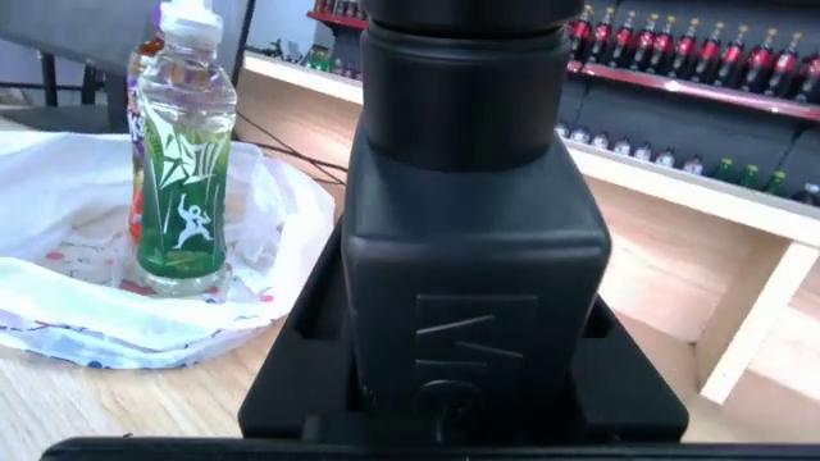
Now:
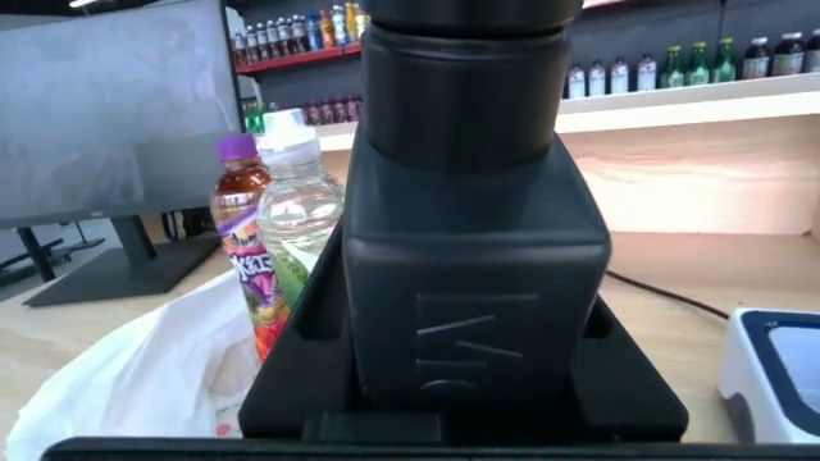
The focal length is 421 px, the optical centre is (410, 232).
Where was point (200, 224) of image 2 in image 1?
hidden
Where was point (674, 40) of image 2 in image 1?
[730, 154]
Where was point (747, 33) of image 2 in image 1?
[803, 177]
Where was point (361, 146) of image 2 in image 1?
on the gripper
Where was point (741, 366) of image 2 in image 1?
hidden
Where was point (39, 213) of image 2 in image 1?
[50, 42]
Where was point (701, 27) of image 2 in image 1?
[763, 153]
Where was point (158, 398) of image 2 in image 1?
[13, 205]
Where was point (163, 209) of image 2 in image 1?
hidden
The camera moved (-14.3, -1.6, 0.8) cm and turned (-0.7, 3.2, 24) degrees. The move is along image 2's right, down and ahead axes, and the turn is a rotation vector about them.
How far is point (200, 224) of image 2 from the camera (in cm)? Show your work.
Match in image 1: hidden, so can't triangulate
Depth ≈ 82.3 cm
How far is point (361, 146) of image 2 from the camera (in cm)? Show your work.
Match in image 1: it moves with the camera, so can't triangulate
Depth ≈ 7.4 cm
